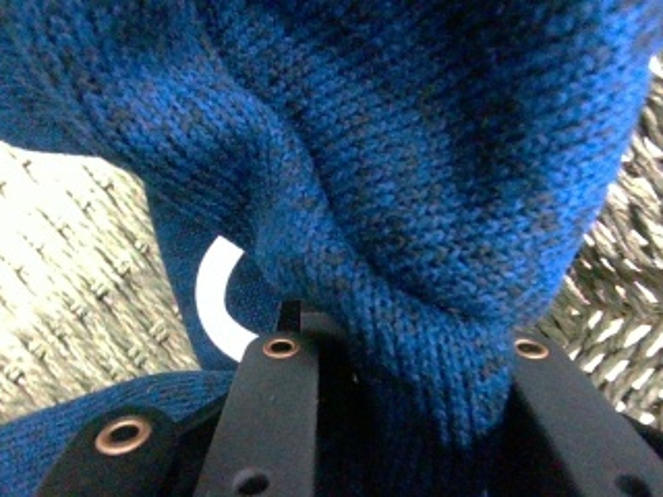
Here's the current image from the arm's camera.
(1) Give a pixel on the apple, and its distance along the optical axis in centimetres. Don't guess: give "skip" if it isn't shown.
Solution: skip
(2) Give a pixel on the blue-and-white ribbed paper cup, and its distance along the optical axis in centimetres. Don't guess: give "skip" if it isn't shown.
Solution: skip
